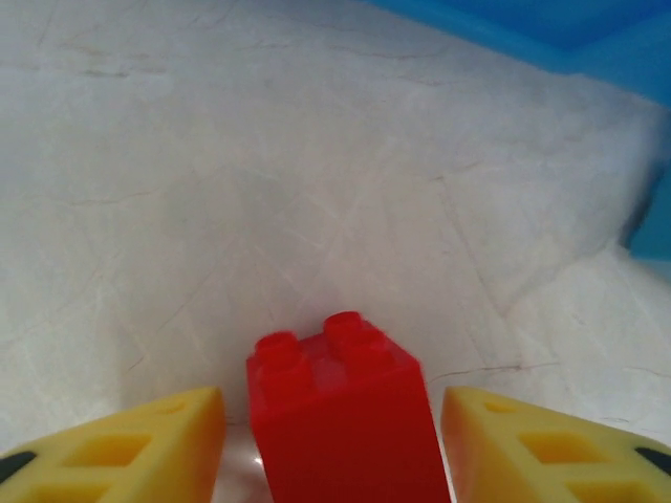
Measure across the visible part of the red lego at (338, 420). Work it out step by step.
True size ≈ 3.1 cm
Edge pixels: (255, 439), (427, 400)
Size in pixels = √((427 − 255)² + (439 − 400)²) = 176 px
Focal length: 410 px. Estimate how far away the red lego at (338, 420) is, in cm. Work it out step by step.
Depth = focal length × true size ÷ size in pixels = 410 × 3.1 ÷ 176 = 7.2 cm
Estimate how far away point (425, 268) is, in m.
0.107
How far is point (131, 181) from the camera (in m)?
0.090
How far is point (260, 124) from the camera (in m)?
0.094
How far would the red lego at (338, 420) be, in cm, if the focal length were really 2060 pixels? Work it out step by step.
Depth = focal length × true size ÷ size in pixels = 2060 × 3.1 ÷ 176 = 36.3 cm
